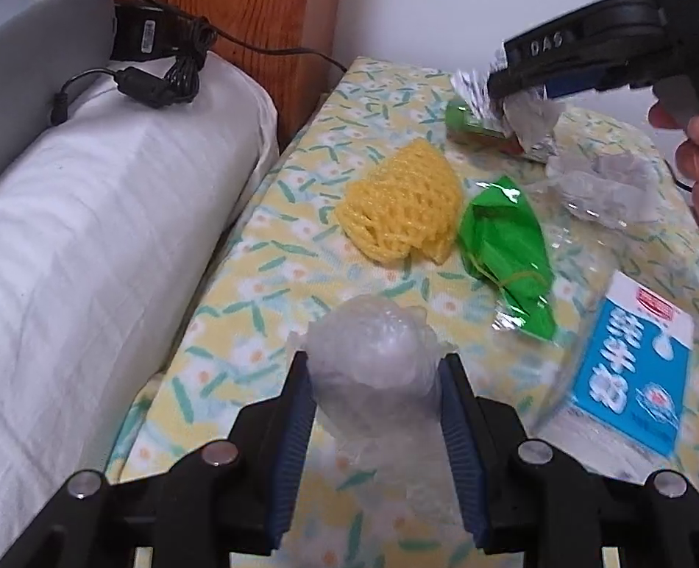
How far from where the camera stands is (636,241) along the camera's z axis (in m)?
0.320

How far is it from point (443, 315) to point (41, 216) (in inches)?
8.98

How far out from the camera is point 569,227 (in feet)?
1.051

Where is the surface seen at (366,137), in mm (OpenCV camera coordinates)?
(14, -121, 363)

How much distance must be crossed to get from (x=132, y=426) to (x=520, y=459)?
18.0cm

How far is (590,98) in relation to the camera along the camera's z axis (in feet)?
1.592

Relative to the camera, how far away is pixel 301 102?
16.55 inches

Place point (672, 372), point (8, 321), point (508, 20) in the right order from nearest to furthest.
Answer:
point (8, 321), point (672, 372), point (508, 20)

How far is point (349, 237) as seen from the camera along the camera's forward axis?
0.257 meters

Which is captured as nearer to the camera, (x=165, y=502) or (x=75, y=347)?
(x=165, y=502)

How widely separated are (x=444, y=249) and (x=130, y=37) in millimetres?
321

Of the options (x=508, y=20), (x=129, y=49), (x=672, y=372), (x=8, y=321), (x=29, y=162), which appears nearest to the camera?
(x=8, y=321)

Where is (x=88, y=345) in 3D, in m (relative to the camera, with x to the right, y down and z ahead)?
(-0.121, 0.029, 0.184)

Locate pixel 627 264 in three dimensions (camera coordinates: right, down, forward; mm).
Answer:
(211, -13, 300)

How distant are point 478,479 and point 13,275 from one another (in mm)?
208

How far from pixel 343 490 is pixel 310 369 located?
0.298 ft

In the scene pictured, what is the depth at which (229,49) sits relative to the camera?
0.368m

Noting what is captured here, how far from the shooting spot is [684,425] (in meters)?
0.210

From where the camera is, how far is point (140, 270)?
0.722ft

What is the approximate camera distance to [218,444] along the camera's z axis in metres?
0.079

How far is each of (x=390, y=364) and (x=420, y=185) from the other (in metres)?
0.149

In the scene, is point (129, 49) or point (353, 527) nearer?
point (353, 527)

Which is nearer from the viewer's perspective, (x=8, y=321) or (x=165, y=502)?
(x=165, y=502)
